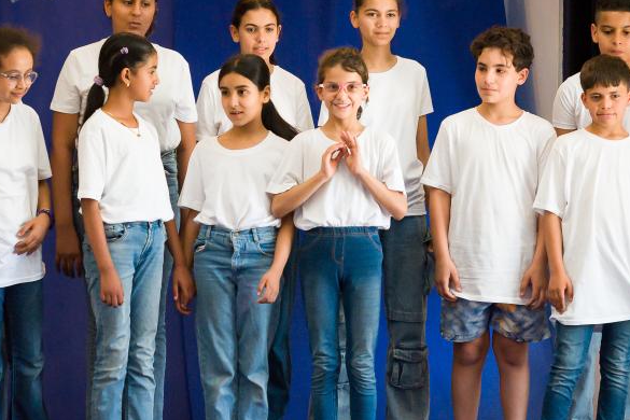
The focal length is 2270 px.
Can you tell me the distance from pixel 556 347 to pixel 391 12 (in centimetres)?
121

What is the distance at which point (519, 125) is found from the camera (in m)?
6.72

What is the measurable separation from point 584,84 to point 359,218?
2.54 ft

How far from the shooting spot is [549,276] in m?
6.57

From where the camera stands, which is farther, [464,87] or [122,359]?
[464,87]

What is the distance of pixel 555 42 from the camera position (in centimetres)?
898

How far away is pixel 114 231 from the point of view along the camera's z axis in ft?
19.9

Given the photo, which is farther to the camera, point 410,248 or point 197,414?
point 197,414

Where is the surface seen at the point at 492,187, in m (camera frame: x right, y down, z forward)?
(0.51, -0.06, 6.59)

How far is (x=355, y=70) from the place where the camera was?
627 centimetres

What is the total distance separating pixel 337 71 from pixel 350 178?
30 centimetres

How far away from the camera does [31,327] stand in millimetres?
6396

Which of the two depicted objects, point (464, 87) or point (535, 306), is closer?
point (535, 306)

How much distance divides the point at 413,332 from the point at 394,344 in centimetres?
8

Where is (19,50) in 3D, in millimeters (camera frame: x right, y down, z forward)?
(-797, -432, 6139)

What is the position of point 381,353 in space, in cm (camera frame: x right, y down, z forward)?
(27, 57, 905)

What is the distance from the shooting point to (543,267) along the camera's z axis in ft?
21.5

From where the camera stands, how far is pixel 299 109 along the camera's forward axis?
7.28 meters

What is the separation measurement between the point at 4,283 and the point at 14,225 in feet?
0.55

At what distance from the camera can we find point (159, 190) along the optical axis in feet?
20.4

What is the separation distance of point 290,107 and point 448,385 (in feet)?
6.95
